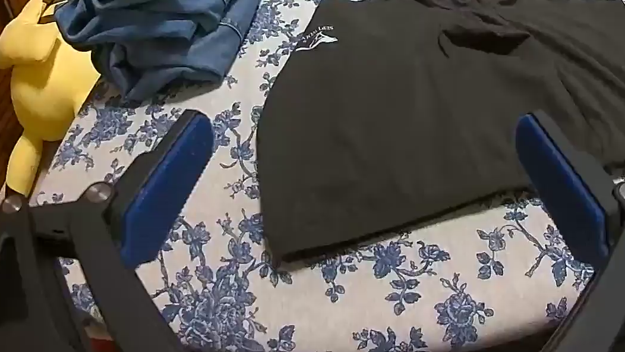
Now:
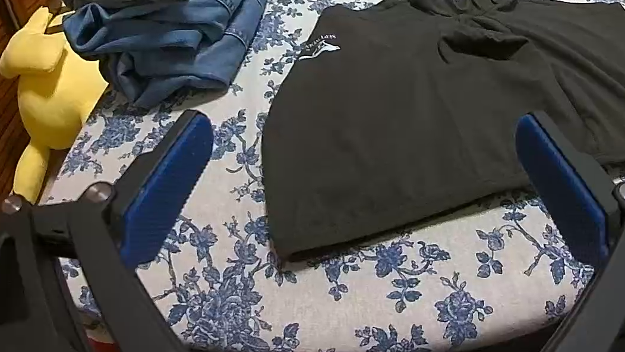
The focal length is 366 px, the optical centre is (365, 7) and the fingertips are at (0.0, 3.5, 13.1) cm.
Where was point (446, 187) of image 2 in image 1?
[446, 186]
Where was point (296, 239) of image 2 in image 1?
[292, 239]
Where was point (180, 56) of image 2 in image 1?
[174, 47]
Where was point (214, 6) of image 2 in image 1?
out of view
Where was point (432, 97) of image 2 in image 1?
[433, 92]
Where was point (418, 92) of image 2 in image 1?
[418, 86]
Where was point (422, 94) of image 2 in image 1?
[422, 88]
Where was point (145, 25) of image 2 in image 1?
[139, 15]
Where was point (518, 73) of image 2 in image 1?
[520, 69]
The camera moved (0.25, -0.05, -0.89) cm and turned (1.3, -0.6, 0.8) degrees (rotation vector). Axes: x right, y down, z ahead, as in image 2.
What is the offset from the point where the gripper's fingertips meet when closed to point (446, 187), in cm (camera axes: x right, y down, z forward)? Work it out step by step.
Match in image 1: (446, 186)
Lens distortion: too large to triangulate
Estimated depth ≈ 22.0 cm
Right of the camera ≈ 5.5 cm
Down from the camera ≈ 12.0 cm
From the fingertips = (right, down, depth) − fingertips = (5.5, 12.0, 22.0) − (0.0, 3.5, 13.1) = (5.5, 8.5, 8.9) cm
Between the fingers? no
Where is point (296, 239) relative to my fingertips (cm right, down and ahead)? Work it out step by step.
Match in image 1: (292, 239)
Lens distortion: too large to triangulate
Estimated depth ≈ 18.3 cm
Right of the camera ≈ -4.1 cm
Down from the camera ≈ 13.8 cm
From the fingertips = (right, down, depth) − fingertips = (-4.1, 13.8, 18.3) − (0.0, 3.5, 13.1) = (-4.1, 10.3, 5.2) cm
Between the fingers? no
